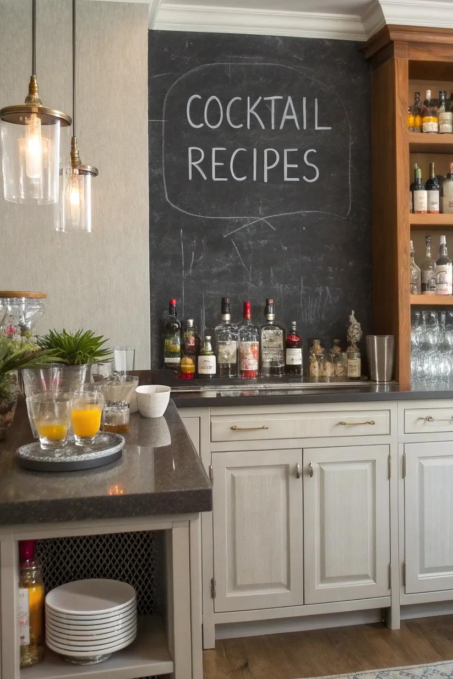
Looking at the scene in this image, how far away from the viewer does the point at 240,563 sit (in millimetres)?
2694

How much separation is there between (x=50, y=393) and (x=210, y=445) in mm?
1229

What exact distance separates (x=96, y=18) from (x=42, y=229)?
3.14 feet

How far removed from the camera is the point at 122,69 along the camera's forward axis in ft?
9.79

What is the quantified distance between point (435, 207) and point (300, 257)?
69 cm

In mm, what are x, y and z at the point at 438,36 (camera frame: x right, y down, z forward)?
(999, -1427, 3121)

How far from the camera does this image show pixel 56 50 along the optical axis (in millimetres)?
2929

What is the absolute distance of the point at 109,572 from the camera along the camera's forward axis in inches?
65.0

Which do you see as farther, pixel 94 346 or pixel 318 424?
pixel 318 424

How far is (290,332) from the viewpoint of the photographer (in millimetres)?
3367

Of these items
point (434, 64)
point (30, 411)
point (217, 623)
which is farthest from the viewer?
point (434, 64)

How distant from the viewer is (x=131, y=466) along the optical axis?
1449 millimetres

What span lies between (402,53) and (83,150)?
1540 mm

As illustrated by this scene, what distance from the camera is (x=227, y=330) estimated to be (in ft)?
10.9

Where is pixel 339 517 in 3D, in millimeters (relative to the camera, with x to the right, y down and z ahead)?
(460, 721, 2747)

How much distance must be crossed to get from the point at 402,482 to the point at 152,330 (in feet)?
4.42

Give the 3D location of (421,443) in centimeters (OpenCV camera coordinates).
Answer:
(81, 43, 280)

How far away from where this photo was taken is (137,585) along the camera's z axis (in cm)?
163

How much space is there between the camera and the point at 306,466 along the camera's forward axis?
2717 mm

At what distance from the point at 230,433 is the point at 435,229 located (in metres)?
1.60

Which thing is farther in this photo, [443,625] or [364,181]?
[364,181]

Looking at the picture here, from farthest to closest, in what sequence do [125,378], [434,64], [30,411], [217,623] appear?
1. [434,64]
2. [217,623]
3. [125,378]
4. [30,411]

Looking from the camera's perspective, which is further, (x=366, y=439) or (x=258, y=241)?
(x=258, y=241)
